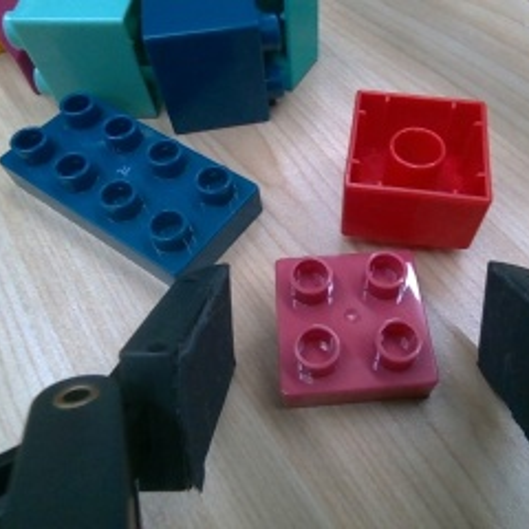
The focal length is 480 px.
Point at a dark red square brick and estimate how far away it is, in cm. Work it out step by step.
Location: (353, 327)
Edges: (277, 333), (427, 321)
Apparent size = √((427 − 277)² + (333 − 321)²) = 150 px
Real size ≈ 3.1 cm
Distance from the camera = focal length × real size / apparent size = 480 × 3.1 / 150 = 9.9 cm
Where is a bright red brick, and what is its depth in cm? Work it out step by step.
Location: (417, 168)
Edges: (413, 248), (426, 99)
Apparent size = √((426 − 413)² + (248 − 99)²) = 150 px
Real size ≈ 3.6 cm
Distance from the camera = focal length × real size / apparent size = 480 × 3.6 / 150 = 11.5 cm
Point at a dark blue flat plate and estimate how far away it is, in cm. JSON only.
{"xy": [128, 184], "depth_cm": 11.6}
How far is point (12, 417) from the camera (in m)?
0.100
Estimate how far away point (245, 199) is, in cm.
11.9
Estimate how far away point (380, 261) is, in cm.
10.5
